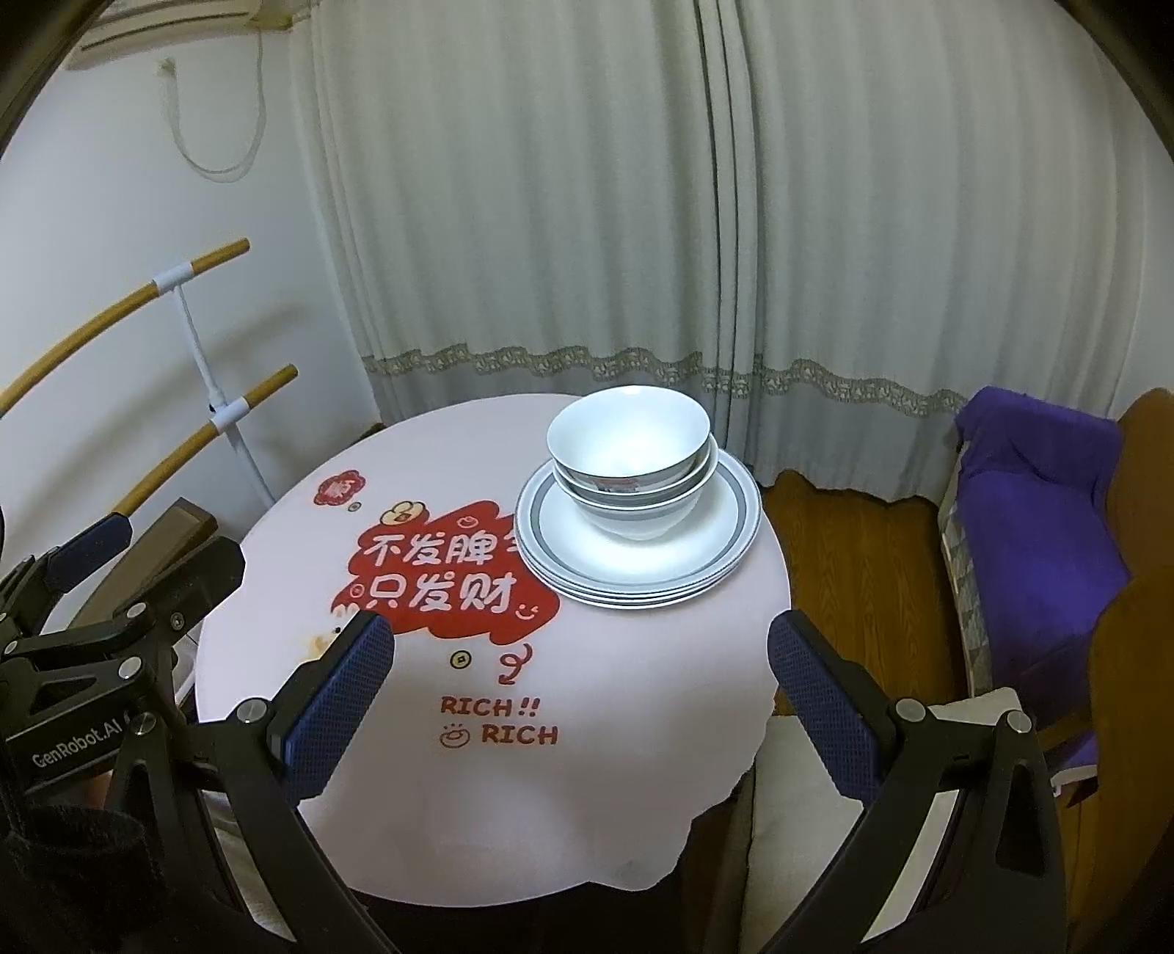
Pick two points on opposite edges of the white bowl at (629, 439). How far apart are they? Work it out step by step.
Actual size: about 10.9 cm
Opposite edges: (547, 438), (706, 438)
Size in the image = 706 - 547 = 159 px
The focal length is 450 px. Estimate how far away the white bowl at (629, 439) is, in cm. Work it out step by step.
Distance = focal length * actual size / size in the image = 450 * 10.9 / 159 = 30.8 cm
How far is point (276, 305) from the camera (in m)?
1.324
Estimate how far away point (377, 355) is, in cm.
156.4
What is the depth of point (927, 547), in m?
1.082
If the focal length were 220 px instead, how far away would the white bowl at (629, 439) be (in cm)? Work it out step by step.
Distance = focal length * actual size / size in the image = 220 * 10.9 / 159 = 15.1 cm
